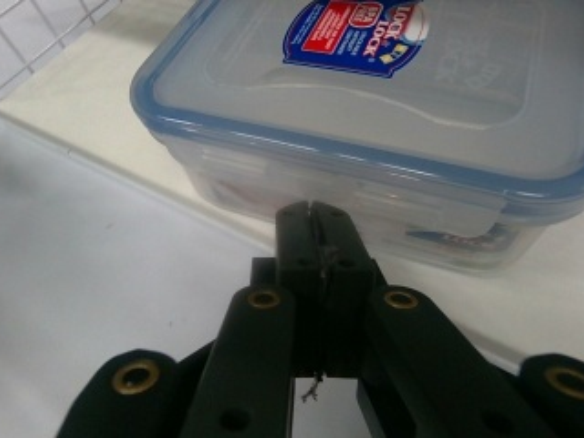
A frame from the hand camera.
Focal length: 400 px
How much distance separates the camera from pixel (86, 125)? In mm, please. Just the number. 187
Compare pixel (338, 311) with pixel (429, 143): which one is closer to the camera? pixel (338, 311)
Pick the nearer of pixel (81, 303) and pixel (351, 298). pixel (351, 298)
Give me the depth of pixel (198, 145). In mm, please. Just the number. 112
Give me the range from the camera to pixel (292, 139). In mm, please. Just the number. 95
